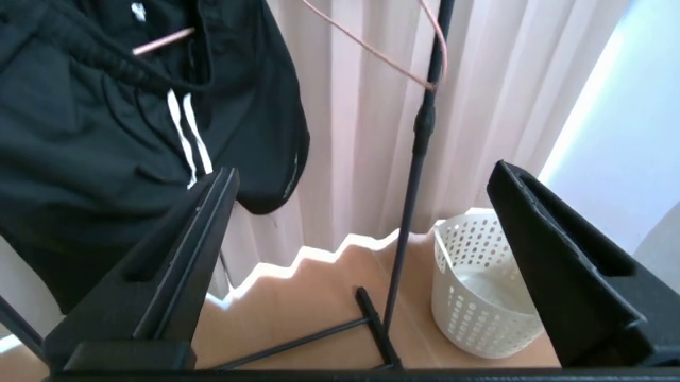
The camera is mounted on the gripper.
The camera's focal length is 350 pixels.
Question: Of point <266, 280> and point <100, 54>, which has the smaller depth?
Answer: Point <100, 54> is closer to the camera.

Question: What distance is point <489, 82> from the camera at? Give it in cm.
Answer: Approximately 106.4 cm.

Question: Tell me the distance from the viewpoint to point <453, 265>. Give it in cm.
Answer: Depth: 125.4 cm.

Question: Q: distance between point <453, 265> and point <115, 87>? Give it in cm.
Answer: I'd say 117.0 cm.

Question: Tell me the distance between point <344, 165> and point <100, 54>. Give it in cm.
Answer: Just about 81.6 cm.

